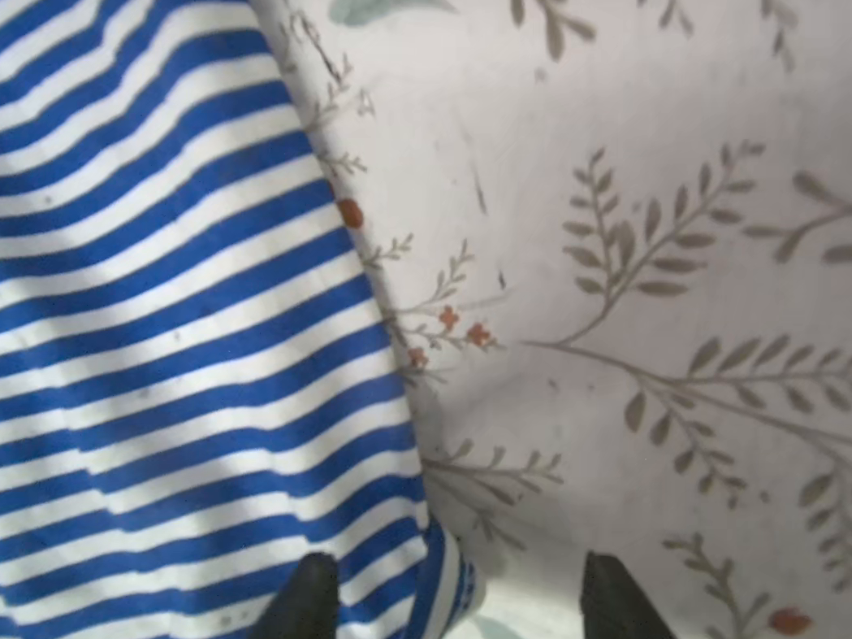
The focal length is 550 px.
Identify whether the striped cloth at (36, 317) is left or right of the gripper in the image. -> Left, as far as I can tell.
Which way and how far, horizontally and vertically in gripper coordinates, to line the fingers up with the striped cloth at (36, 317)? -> You'd move 9.3 centimeters left and 2.8 centimeters up.
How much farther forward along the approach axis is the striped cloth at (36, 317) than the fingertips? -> Around 4.0 centimeters forward.
